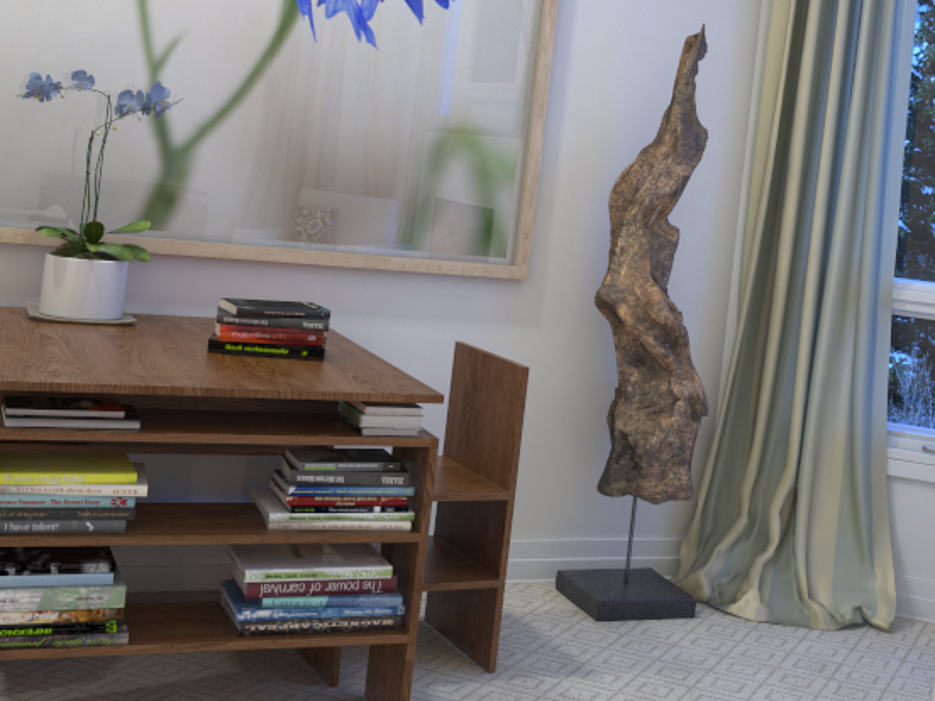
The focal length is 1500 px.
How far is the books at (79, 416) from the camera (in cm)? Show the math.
Edges: (3, 417), (138, 417)
True span ≈ 21.8 cm
Apparent span = 138 − 3 = 135 px
Distance from the camera = focal length × true span / apparent span = 1500 × 21.8 / 135 = 242.2 cm
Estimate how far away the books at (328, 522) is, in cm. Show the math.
Edges: (263, 520), (414, 520)
True span ≈ 26.4 cm
Apparent span = 414 − 263 = 151 px
Distance from the camera = focal length × true span / apparent span = 1500 × 26.4 / 151 = 262.3 cm
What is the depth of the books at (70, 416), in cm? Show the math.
Edges: (2, 417), (138, 418)
True span ≈ 22.0 cm
Apparent span = √((138 − 2)² + (418 − 417)²) = 136 px
Distance from the camera = focal length × true span / apparent span = 1500 × 22.0 / 136 = 242.6 cm
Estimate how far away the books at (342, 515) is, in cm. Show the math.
Edges: (251, 500), (413, 520)
True span ≈ 28.6 cm
Apparent span = √((413 − 251)² + (520 − 500)²) = 163 px
Distance from the camera = focal length × true span / apparent span = 1500 × 28.6 / 163 = 263.2 cm
